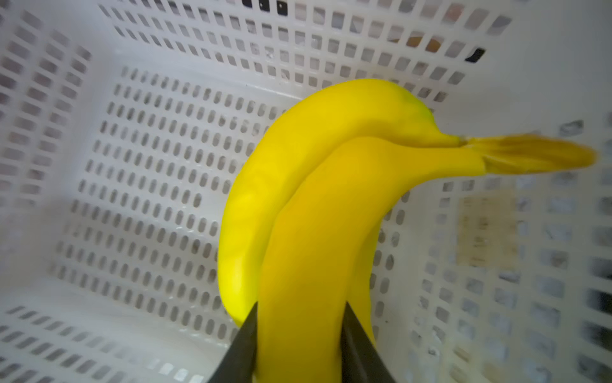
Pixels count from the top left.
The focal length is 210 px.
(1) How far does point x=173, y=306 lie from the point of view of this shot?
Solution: 6.1 in.
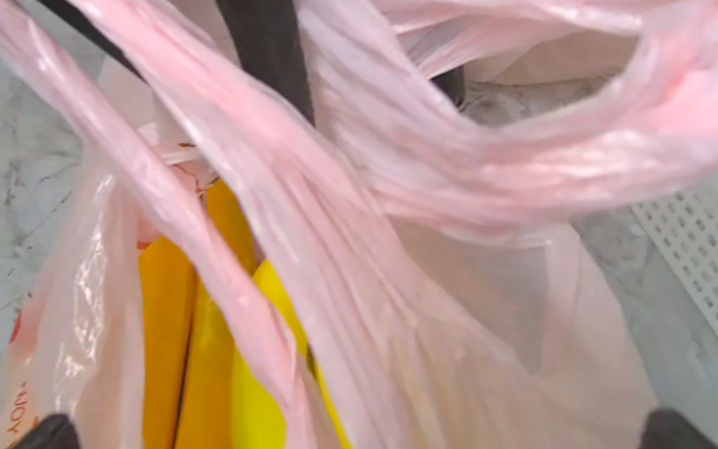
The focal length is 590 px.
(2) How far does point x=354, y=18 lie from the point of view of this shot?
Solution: 4.1 in.
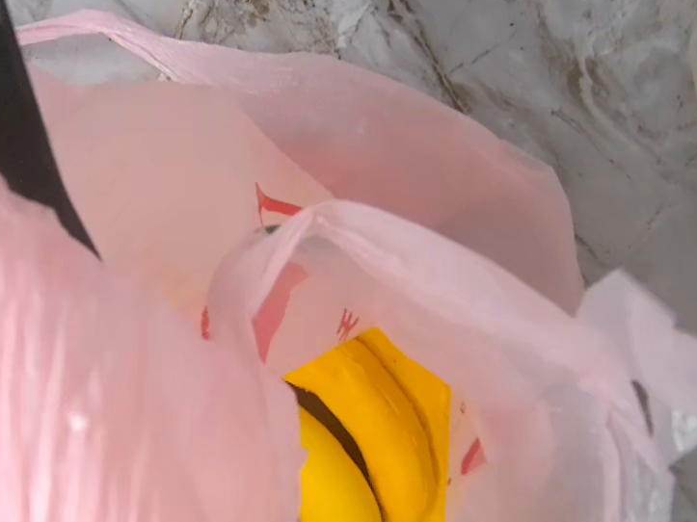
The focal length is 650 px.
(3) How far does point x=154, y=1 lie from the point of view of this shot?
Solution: 15.1 in.
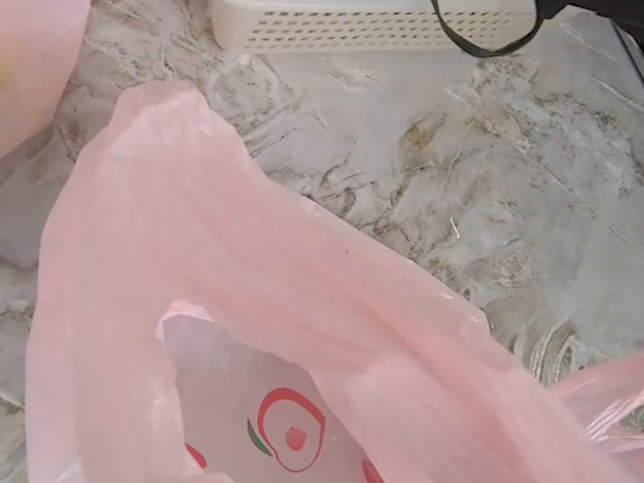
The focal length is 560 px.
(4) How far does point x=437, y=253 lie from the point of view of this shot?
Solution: 17.7 in.
